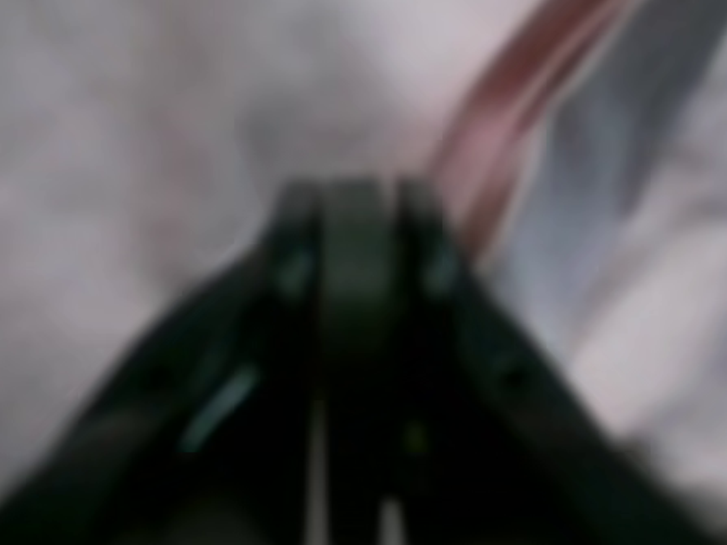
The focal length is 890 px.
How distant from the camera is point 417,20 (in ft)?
0.487

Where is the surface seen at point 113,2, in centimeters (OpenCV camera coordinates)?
(-3.8, -4.1, 13.6)

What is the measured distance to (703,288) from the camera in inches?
6.70

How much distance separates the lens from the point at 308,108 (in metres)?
0.142

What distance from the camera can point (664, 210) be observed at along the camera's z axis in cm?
16.9

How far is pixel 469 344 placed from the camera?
8.8cm

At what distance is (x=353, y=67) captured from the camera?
5.63 inches

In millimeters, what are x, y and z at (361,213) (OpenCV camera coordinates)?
(0, -7, 109)

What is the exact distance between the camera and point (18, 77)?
129mm

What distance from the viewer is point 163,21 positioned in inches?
5.43

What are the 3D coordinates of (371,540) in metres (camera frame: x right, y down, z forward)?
(0.001, 0.032, 0.104)

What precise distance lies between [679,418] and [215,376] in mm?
113

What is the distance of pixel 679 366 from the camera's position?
6.58 inches
